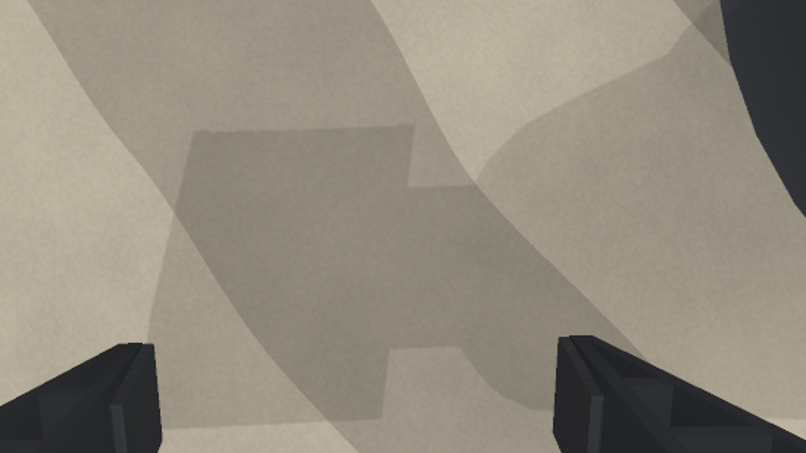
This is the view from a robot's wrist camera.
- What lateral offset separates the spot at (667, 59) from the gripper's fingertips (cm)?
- Close to 5.5 cm right.
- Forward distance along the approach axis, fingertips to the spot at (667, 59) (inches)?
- Close to 1.1 in.
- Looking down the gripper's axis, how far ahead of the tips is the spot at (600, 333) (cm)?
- Looks like 1.1 cm.
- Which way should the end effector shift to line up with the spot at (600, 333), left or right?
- My answer: right.
